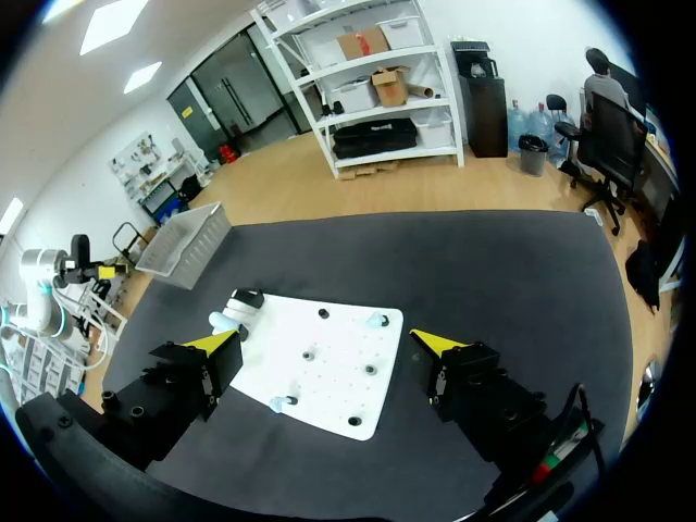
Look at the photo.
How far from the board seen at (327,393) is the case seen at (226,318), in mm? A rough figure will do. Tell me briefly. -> Roughly 185 mm.
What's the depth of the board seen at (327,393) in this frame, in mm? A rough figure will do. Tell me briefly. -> About 229 mm.
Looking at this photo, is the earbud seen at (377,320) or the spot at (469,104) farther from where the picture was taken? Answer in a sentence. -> The spot at (469,104) is the farther one.
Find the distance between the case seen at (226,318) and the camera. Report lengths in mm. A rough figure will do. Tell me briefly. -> Estimated at 311 mm.
